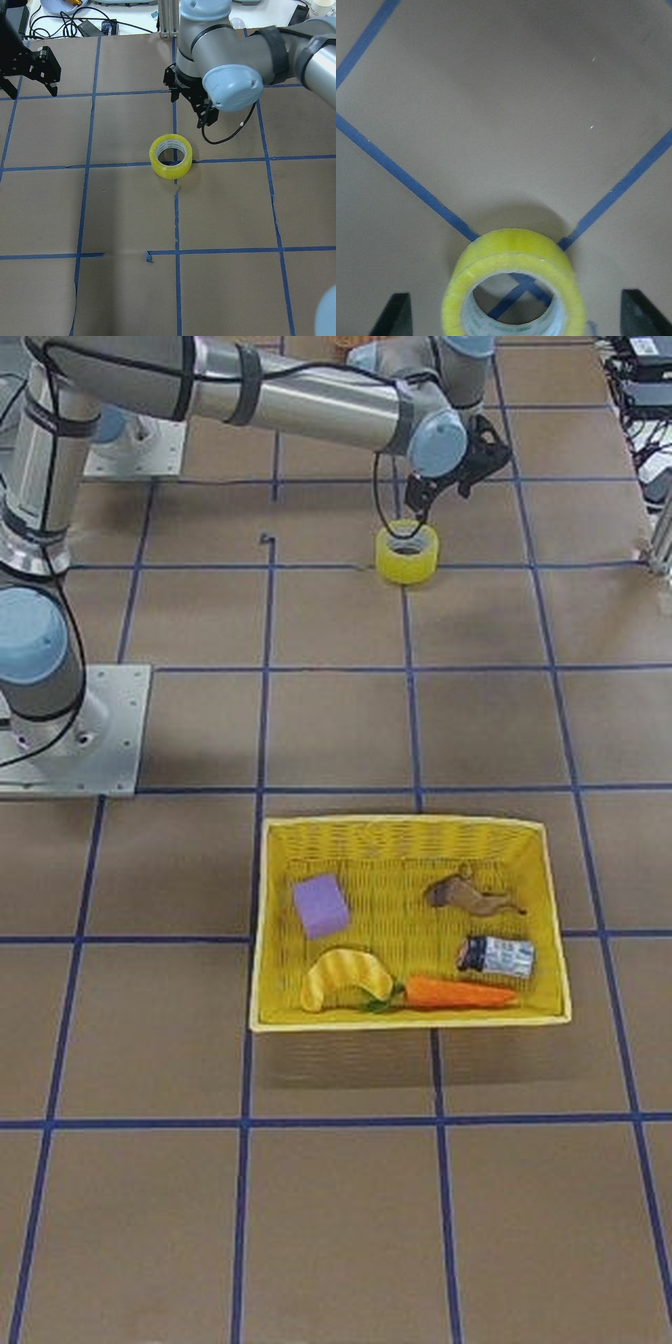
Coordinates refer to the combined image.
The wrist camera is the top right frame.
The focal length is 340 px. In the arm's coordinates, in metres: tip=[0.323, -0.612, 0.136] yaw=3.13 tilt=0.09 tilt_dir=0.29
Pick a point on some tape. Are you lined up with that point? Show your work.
Tape: pixel (509, 251)
Going straight down, the gripper lands at: (516, 217)
Gap right in the image ≈ -0.006 m
Gap up in the image ≈ -0.014 m
Image right, in the arm's axes = (cos(yaw), sin(yaw)) = (cos(3.13), sin(3.13)) = (-1.000, 0.012)
Image up, in the arm's axes = (-sin(yaw), cos(yaw)) = (-0.012, -1.000)
Move = gap right · image right + gap up · image up = -0.006 · (-1.000, 0.012) + (-0.014) · (-0.012, -1.000) = (0.006, 0.014) m
Goal = tip + move = (0.323, -0.612) + (0.006, 0.014) = (0.329, -0.598) m
Length of the move = √(0.006² + 0.014²) = 0.015 m
Lined up (within 0.02 m)? 0.015 < 0.02, so yes
